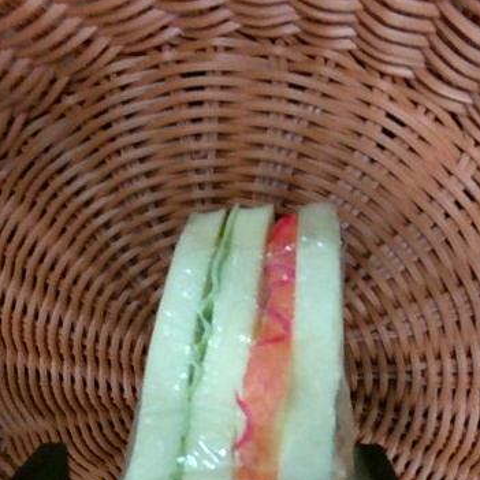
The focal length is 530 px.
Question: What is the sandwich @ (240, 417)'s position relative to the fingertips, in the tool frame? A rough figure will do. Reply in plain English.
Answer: Expressed in the hand's own frame, the displacement to the sandwich @ (240, 417) is 1 centimetre right, 3 centimetres up and 3 centimetres back.

